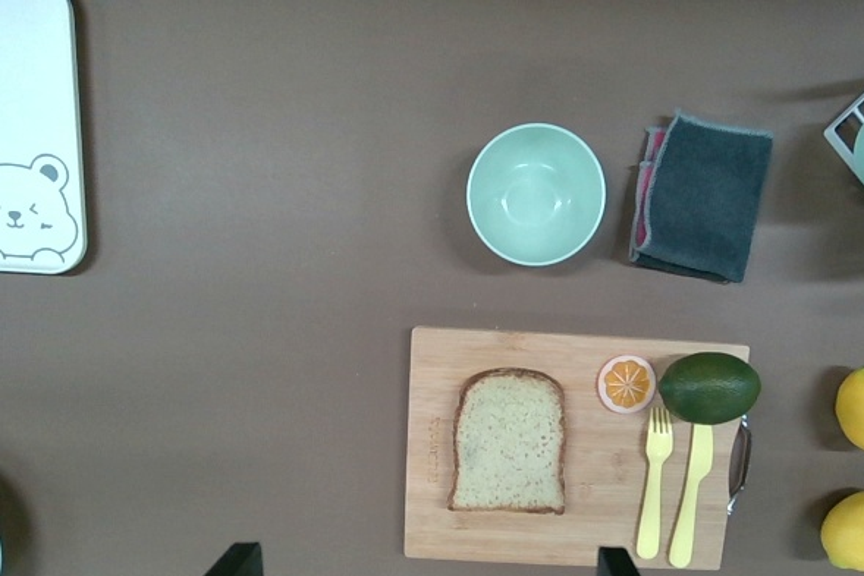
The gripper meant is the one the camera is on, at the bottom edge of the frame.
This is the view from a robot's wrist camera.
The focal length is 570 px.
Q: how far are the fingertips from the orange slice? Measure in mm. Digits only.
417
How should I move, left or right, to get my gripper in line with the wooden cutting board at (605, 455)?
right
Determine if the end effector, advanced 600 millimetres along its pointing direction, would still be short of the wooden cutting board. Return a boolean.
false
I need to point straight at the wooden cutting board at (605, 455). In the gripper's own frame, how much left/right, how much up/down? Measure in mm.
right by 146 and down by 86
